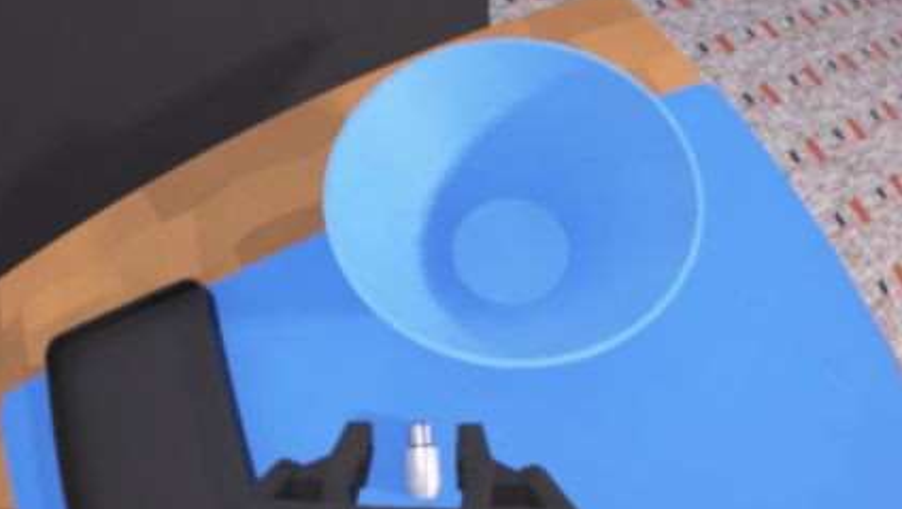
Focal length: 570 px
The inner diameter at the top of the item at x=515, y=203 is 16.9 centimeters.
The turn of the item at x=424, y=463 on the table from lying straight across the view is 85 degrees.
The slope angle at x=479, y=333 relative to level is 57 degrees.
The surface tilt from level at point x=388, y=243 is 57 degrees.
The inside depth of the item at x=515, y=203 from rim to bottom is 8.0 centimeters.
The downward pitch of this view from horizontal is 65 degrees.
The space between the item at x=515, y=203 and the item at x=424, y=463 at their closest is 5.7 centimeters.
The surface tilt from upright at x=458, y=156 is 33 degrees.
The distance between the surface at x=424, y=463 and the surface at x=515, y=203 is 15.9 centimeters.
